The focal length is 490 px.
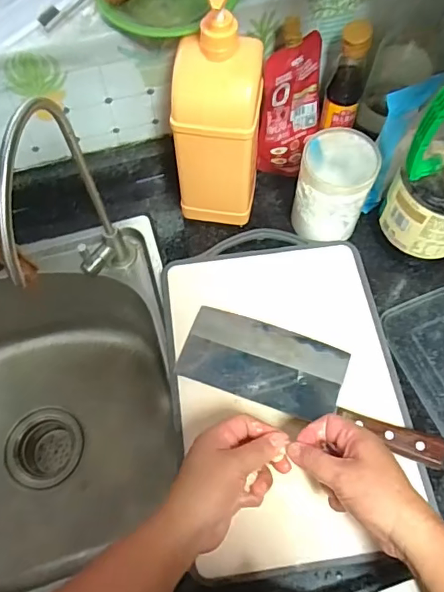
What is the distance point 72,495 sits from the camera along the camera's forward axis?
0.696 m

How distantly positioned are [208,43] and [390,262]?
334mm

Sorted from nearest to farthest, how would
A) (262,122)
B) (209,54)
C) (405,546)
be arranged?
(405,546) → (209,54) → (262,122)

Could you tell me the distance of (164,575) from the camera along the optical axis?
351 millimetres

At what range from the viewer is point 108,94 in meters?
0.555

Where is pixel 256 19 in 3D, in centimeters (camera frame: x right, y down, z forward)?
(3.8, -30.2, 53.1)

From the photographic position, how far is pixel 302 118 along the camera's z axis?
611 mm

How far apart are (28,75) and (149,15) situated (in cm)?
14.0

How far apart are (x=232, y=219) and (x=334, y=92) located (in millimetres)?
198

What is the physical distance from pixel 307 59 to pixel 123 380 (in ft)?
1.642

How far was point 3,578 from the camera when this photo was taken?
650 mm

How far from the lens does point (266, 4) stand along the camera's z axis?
52.1cm

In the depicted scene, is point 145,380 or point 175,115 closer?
point 175,115

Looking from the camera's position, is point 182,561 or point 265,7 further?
point 265,7

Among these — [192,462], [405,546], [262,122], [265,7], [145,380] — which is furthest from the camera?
[145,380]

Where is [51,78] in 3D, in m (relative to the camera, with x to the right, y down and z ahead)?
(-0.181, -0.231, 0.516)

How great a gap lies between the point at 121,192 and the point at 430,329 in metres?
0.429

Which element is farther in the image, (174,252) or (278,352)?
(174,252)

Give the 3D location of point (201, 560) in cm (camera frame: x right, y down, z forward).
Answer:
(-1.9, 24.0, 45.5)

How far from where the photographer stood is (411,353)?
1.828 ft

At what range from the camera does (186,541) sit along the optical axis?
36.6 centimetres

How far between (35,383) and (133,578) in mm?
446

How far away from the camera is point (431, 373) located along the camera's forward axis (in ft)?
1.801
